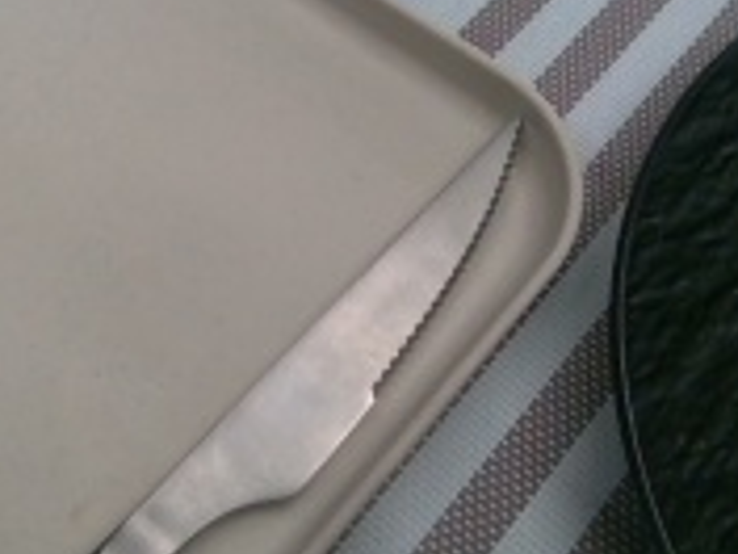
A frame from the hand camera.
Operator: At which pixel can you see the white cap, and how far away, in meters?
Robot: Not visible
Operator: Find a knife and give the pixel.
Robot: (316, 405)
